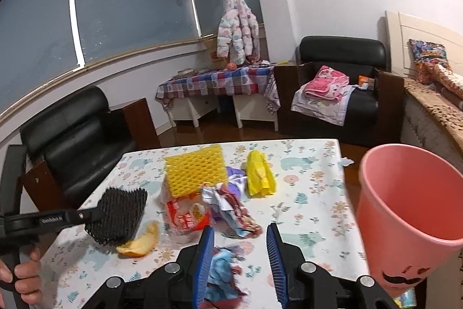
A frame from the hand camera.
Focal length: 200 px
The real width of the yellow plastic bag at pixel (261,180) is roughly 1.5 inches.
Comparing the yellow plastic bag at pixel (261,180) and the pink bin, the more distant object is the yellow plastic bag.
